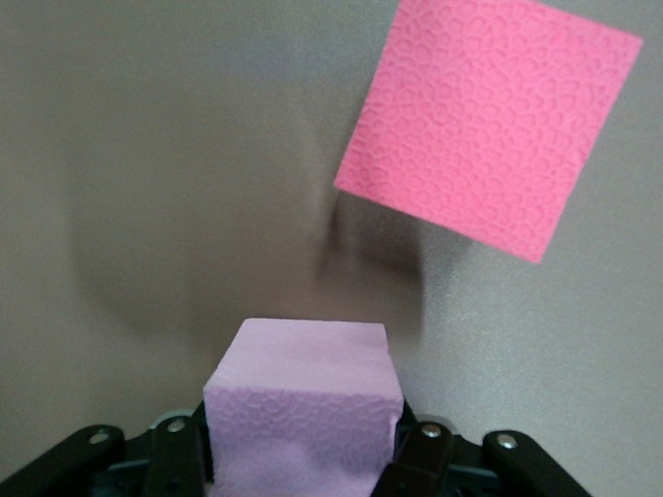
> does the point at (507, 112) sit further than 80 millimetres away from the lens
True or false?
True
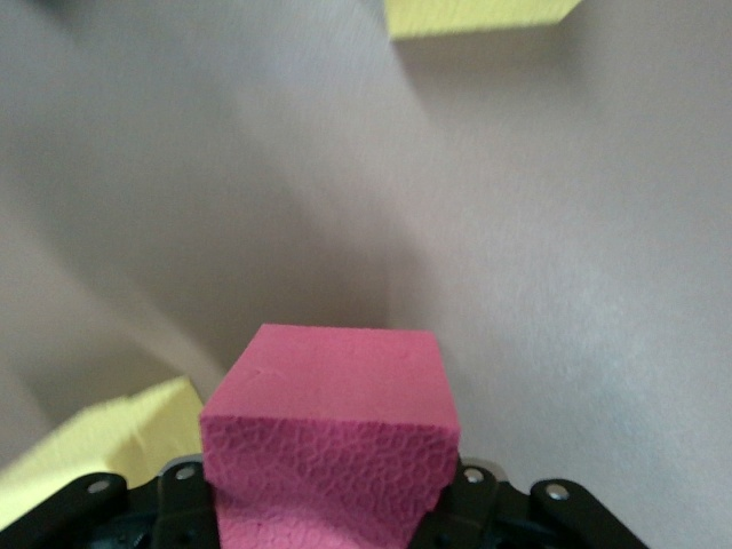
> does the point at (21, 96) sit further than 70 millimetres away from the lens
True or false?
True
